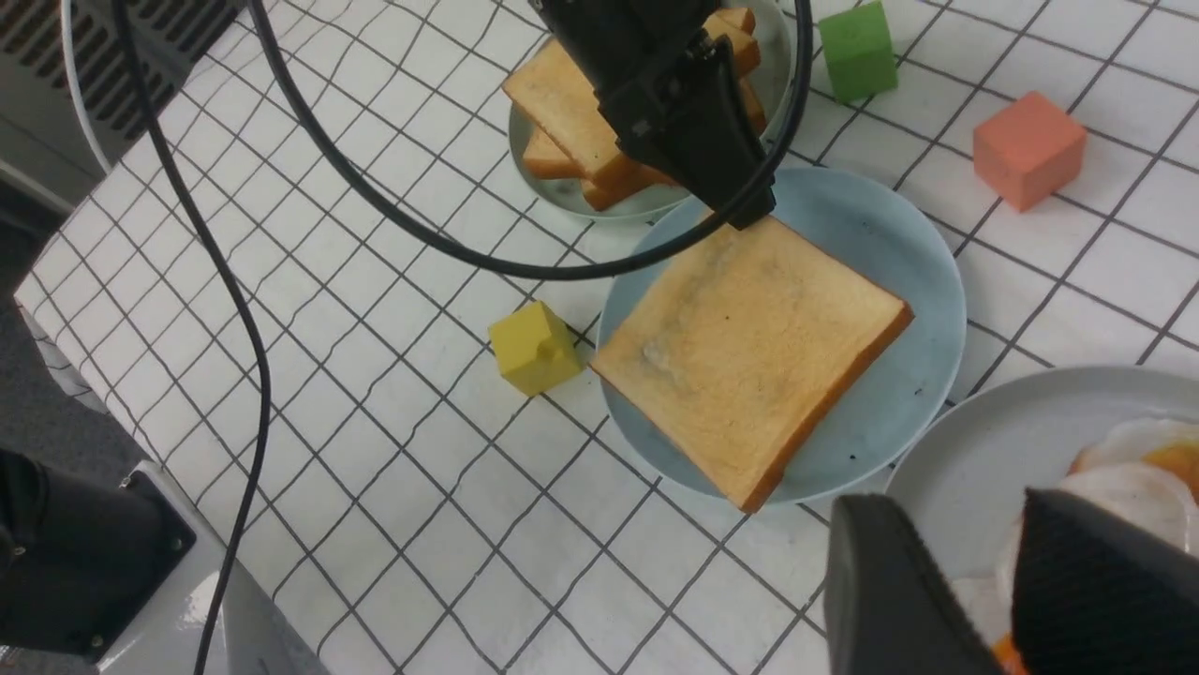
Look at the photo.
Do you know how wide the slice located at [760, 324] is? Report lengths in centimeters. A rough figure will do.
11 centimeters
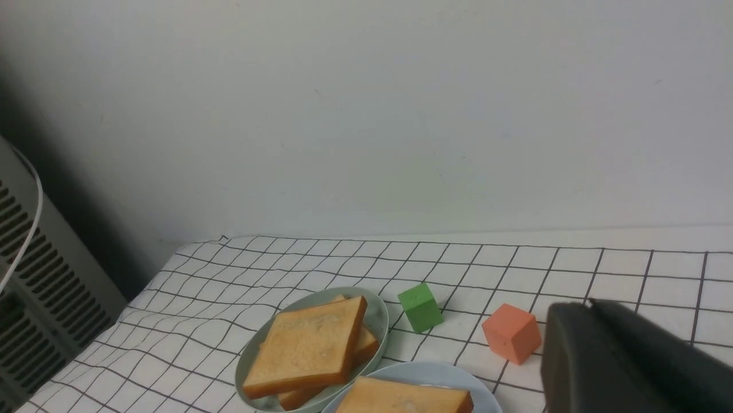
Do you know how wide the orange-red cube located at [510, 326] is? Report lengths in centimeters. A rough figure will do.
5 centimeters
